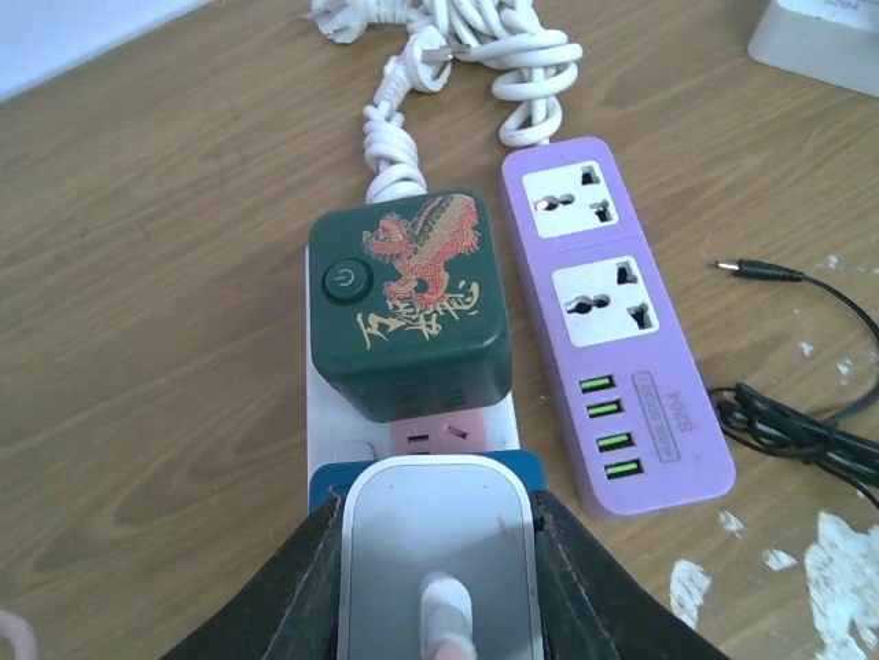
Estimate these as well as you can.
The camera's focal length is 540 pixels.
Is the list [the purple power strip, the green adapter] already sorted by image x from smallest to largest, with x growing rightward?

No

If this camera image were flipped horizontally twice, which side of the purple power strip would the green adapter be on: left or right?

Left

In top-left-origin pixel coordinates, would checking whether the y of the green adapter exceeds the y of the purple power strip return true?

No

